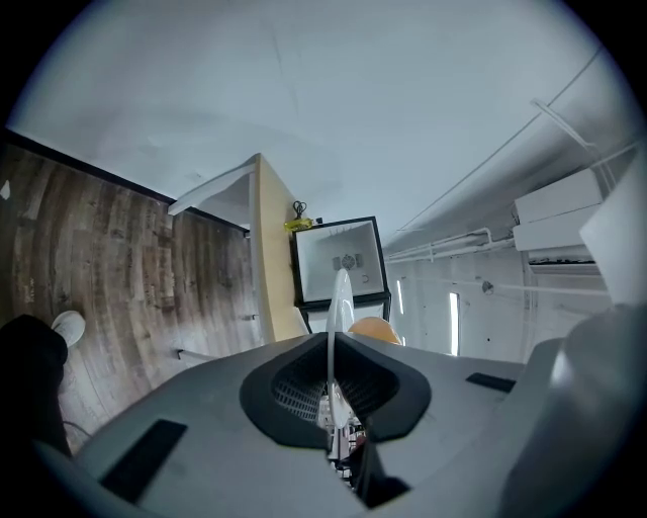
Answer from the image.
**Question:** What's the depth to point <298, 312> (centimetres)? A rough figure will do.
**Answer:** About 78 cm.

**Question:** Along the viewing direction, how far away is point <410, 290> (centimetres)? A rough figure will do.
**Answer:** About 448 cm.

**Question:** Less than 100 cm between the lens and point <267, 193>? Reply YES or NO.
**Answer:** YES.

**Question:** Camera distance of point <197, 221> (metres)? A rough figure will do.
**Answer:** About 0.92 m.

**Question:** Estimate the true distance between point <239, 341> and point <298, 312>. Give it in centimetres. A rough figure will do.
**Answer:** About 87 cm.

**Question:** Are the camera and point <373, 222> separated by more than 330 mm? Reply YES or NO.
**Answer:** YES.

